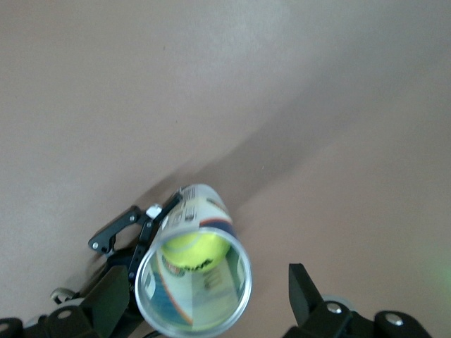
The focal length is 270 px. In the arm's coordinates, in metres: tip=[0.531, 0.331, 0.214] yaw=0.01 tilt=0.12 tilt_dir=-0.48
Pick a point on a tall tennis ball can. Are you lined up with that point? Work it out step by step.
Tall tennis ball can: at (193, 283)
Where the gripper would land: (207, 247)
Gap right in the image ≈ -0.011 m
Gap up in the image ≈ -0.031 m
Image right, in the arm's axes = (cos(yaw), sin(yaw)) = (cos(0.01), sin(0.01)) = (1.000, 0.010)
Image up, in the arm's axes = (-sin(yaw), cos(yaw)) = (-0.010, 1.000)
Move = gap right · image right + gap up · image up = -0.011 · (1.000, 0.010) + (-0.031) · (-0.010, 1.000) = (-0.011, -0.031) m
Target = tip + move = (0.531, 0.331) + (-0.011, -0.031) = (0.520, 0.300) m
Distance to move = √((-0.011)² + (-0.031)²) = 0.033 m
Lined up (within 0.02 m)? 0.033 ≥ 0.02, so no
